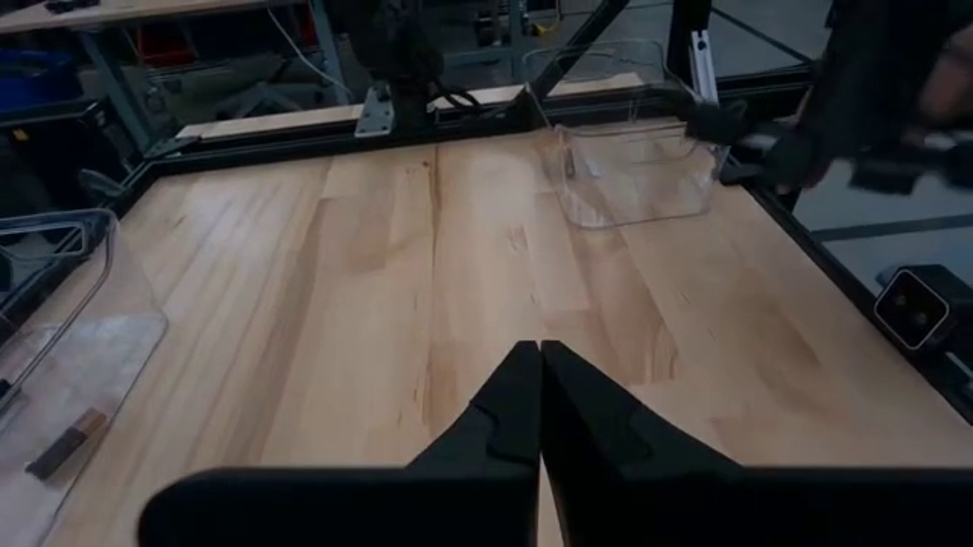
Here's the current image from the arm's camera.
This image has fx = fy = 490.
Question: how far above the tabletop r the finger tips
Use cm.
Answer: ~20.4 cm

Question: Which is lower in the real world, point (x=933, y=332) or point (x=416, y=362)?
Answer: Point (x=416, y=362)

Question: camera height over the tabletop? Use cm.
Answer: ~29.0 cm

